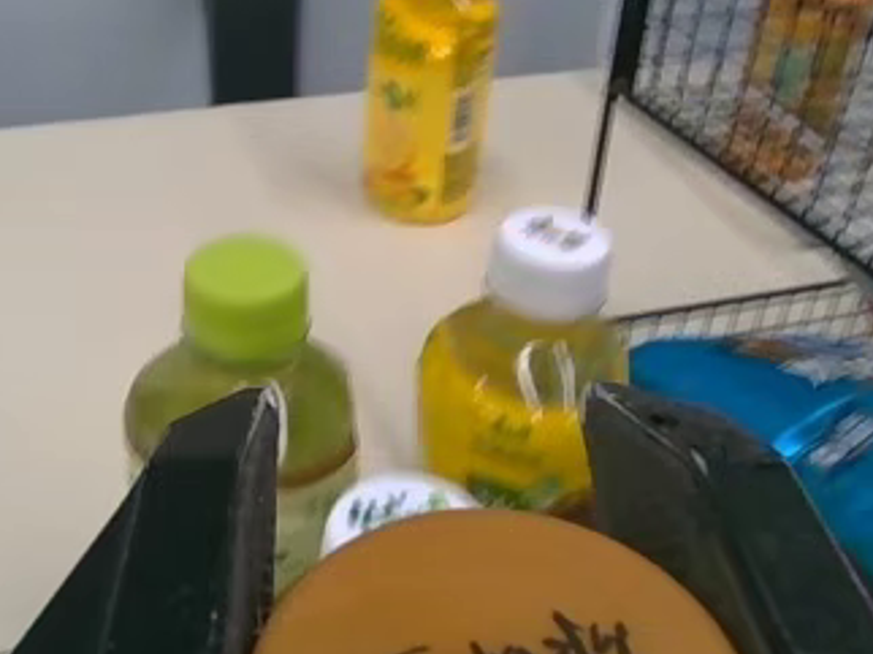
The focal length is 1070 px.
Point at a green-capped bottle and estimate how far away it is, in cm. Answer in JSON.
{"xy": [248, 302], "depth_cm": 24.1}
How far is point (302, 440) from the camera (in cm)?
25.8
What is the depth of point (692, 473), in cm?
7.8
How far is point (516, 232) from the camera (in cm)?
26.7
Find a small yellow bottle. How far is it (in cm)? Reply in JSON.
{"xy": [429, 71], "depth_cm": 52.7}
